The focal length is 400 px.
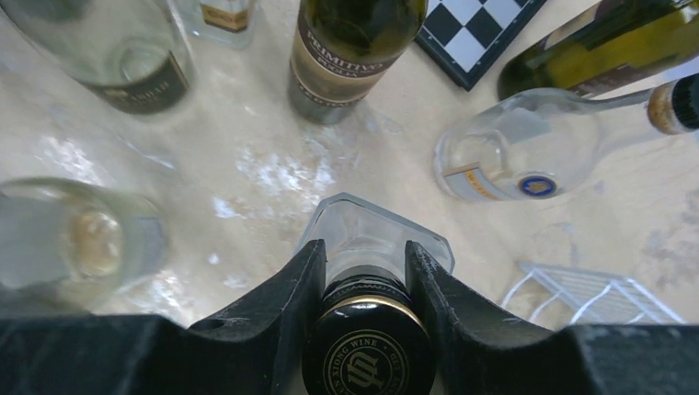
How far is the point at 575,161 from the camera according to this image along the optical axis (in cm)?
27.2

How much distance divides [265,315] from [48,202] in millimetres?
224

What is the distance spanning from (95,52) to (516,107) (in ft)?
0.937

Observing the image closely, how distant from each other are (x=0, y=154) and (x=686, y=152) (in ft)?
2.508

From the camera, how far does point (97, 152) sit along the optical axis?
36.4 cm

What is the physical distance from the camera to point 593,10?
0.316 meters

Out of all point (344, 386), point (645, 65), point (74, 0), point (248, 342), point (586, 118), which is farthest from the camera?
point (645, 65)

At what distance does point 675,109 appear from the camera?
19.8 cm

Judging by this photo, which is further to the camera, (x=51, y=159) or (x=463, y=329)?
(x=51, y=159)

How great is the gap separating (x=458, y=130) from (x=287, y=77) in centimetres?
17.7

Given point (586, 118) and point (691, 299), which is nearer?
point (586, 118)

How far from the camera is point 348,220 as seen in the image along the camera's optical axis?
1.327 ft

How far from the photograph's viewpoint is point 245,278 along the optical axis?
0.384m

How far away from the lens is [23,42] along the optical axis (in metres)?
0.357

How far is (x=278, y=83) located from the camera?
40.1 centimetres

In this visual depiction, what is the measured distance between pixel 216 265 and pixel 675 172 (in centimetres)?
57.9

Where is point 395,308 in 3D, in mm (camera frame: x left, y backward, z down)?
(-11, -96, 27)

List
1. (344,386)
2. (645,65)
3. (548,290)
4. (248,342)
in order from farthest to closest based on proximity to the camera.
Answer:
(548,290)
(645,65)
(344,386)
(248,342)

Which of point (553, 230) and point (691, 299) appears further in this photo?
point (691, 299)

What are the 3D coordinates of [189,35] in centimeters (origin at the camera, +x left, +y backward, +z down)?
(15.1, -38.7, -15.4)

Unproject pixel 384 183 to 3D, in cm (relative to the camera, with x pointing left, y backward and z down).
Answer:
(-3.7, -41.8, -1.5)

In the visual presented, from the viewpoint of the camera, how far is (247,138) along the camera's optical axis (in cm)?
39.2

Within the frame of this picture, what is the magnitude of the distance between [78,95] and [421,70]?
32.9 centimetres
